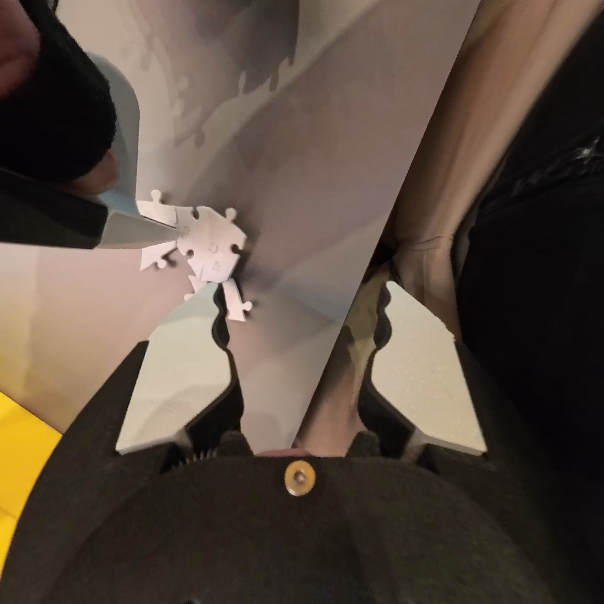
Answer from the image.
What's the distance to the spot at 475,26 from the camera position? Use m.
0.135 meters
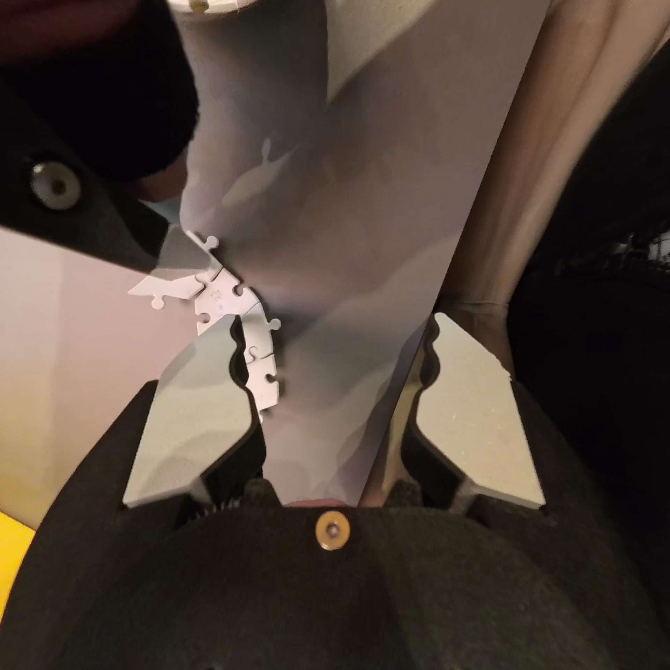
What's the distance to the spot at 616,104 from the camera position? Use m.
0.125 meters
